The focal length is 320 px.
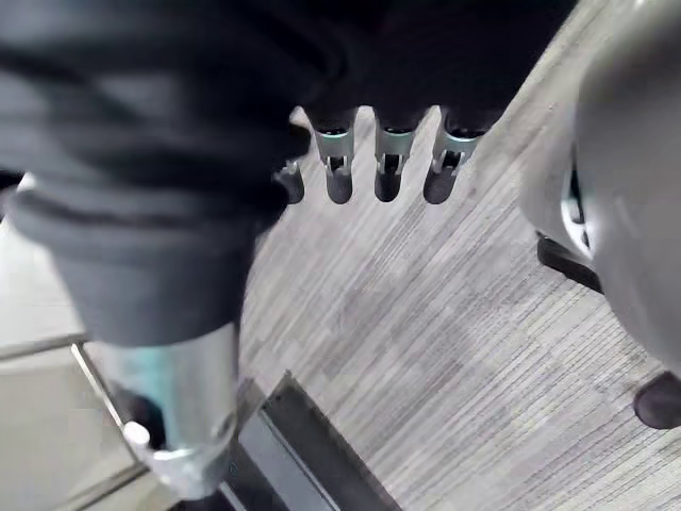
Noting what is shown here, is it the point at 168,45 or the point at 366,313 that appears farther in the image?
the point at 366,313

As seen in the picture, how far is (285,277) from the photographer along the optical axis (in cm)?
77.7

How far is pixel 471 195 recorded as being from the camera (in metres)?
0.581

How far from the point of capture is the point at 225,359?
0.072m

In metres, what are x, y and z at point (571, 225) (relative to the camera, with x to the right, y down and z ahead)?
(0.107, -0.019, 0.144)

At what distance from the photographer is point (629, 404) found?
502mm

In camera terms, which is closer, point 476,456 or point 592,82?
point 592,82

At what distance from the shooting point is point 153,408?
0.220 ft

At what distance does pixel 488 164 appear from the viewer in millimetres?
564

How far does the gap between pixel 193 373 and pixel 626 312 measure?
127 millimetres

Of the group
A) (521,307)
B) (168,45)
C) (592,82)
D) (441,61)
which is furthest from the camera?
(521,307)

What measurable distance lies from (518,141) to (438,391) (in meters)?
0.478

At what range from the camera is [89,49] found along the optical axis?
39 mm

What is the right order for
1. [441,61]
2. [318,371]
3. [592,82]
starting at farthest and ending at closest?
[318,371]
[592,82]
[441,61]

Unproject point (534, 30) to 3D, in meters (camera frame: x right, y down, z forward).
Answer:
(0.042, -0.049, 0.066)

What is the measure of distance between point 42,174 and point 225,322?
0.039 m

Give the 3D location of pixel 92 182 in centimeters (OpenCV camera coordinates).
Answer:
(-3.5, -1.2, 4.7)

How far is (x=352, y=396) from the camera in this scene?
2.373 feet

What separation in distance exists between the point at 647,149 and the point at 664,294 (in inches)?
1.52

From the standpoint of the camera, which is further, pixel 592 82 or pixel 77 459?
pixel 77 459

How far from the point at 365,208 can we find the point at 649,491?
0.675 m

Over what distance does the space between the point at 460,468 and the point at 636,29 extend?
2.403 feet

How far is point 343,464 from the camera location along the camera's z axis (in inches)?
27.80
